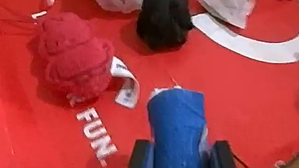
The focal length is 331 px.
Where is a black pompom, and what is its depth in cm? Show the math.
Location: (164, 19)
Opposite edges: (137, 20), (193, 25)
Size in pixels = √((193 - 137)² + (25 - 20)²) = 56 px
True size ≈ 3.9 cm
Depth = focal length · true size / size in pixels = 331 · 3.9 / 56 = 23.1 cm
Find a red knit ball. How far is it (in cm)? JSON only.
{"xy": [72, 54], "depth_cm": 19.2}
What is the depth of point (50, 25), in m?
0.205
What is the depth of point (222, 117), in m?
0.211
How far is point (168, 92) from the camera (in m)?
0.134
